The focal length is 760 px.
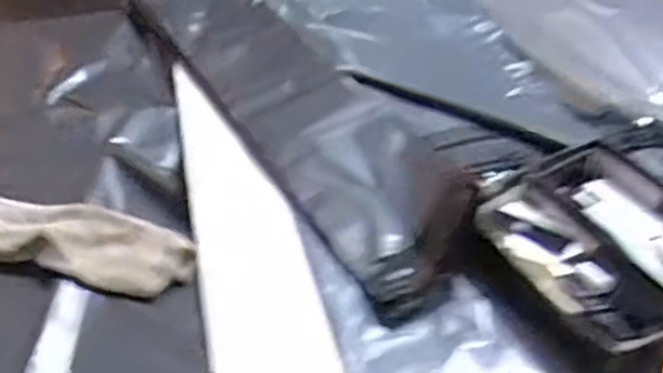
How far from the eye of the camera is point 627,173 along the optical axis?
87.2 centimetres

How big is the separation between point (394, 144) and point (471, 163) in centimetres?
10.8

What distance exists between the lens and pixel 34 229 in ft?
2.92

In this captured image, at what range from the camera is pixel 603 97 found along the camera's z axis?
984mm

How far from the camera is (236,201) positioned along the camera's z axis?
2.946 feet

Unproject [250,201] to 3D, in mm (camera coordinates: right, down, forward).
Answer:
(-96, 18, 895)

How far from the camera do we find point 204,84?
1.11m

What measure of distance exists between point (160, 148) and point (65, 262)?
238 mm

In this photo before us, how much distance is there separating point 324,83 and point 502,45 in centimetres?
26.1

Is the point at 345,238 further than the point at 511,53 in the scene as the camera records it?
No

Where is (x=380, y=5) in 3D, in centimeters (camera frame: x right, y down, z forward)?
(7.9, -29.0, 119.9)

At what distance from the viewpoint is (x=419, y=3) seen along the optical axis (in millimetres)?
1186

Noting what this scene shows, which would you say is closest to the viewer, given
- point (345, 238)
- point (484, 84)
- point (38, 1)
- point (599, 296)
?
point (599, 296)

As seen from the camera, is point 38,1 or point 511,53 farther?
point 38,1

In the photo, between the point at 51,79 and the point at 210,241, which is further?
the point at 51,79

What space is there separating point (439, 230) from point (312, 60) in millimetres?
398

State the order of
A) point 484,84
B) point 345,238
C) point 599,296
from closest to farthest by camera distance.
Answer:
point 599,296 → point 345,238 → point 484,84

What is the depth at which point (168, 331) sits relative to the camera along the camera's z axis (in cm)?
83.2

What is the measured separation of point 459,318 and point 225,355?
0.793 ft

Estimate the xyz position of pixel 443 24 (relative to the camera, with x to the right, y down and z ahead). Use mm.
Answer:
(172, -249, 1152)

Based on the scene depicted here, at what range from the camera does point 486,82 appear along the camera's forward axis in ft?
3.35

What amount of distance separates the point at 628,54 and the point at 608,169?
10.13 inches

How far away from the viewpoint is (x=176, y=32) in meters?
1.18
